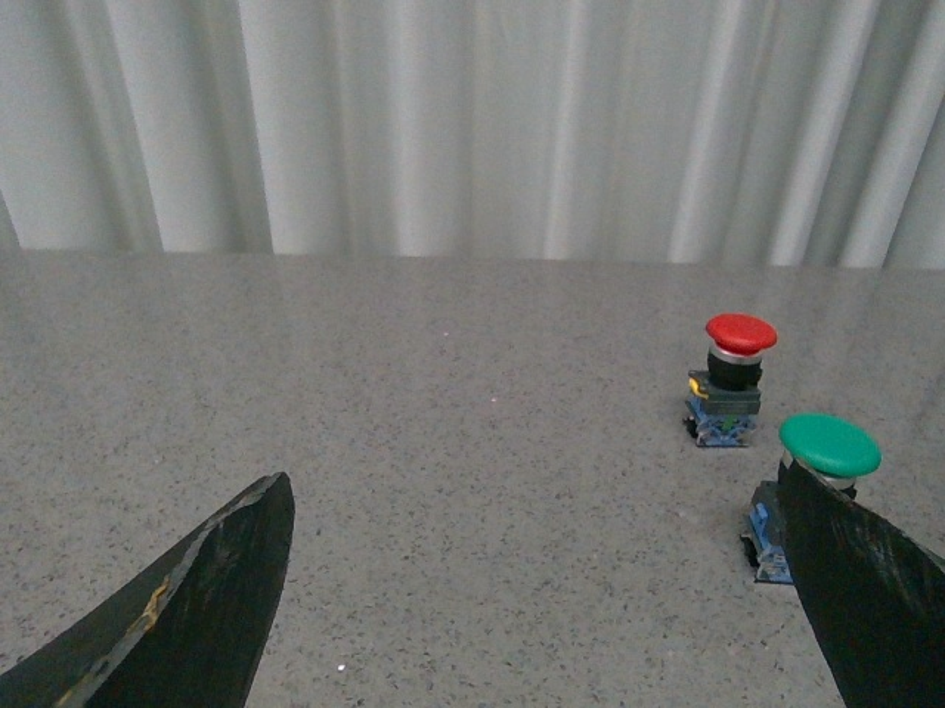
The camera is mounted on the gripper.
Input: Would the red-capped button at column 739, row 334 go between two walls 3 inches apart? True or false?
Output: True
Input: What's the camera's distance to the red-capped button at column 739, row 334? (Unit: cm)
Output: Approx. 33.0 centimetres
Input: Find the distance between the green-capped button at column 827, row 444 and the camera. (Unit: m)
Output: Approx. 0.243 metres
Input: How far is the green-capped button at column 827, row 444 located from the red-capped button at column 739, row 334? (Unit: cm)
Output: Approx. 10.1 centimetres
